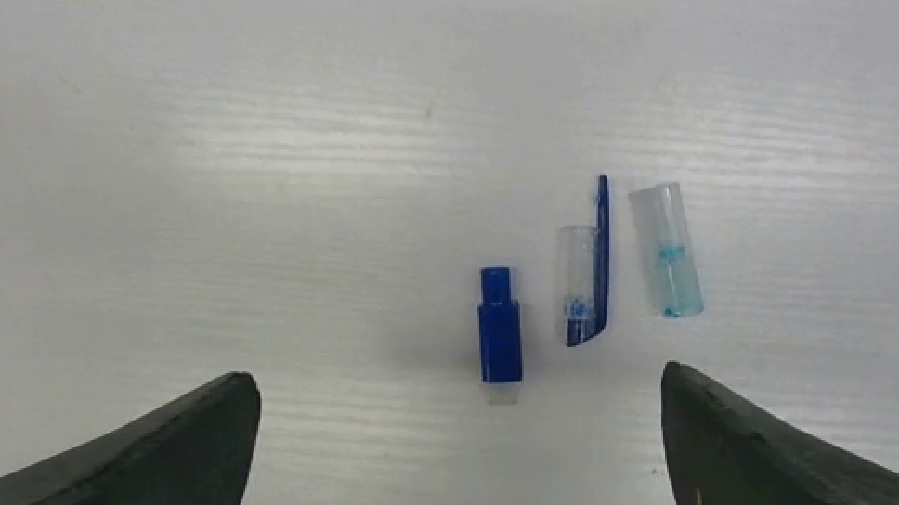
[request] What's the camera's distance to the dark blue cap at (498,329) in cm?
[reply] about 21.2 cm
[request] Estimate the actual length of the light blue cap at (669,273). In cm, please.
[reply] about 3.8 cm
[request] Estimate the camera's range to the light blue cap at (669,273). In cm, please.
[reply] about 20.9 cm
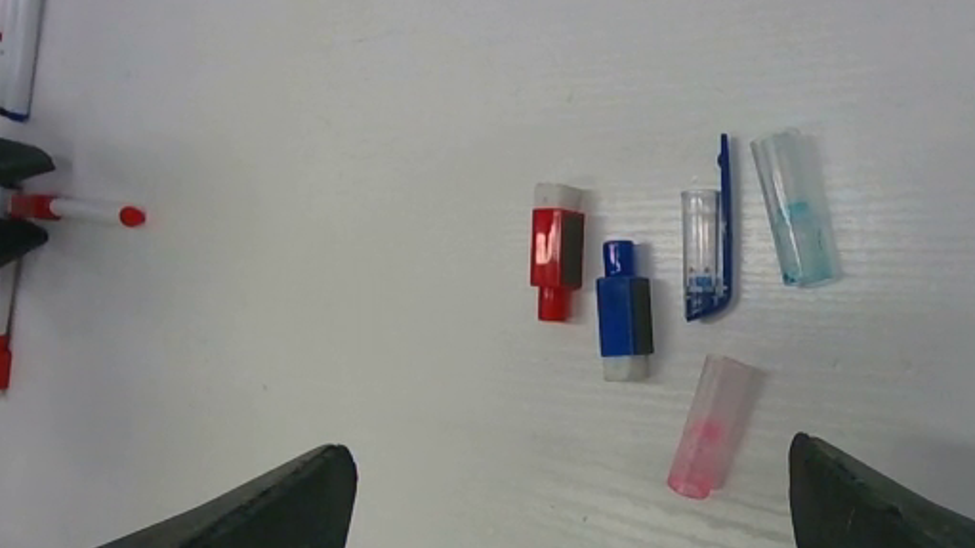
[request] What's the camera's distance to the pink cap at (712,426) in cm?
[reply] about 20.3 cm
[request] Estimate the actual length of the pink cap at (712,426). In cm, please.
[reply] about 3.9 cm
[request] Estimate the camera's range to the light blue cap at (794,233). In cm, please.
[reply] about 18.6 cm
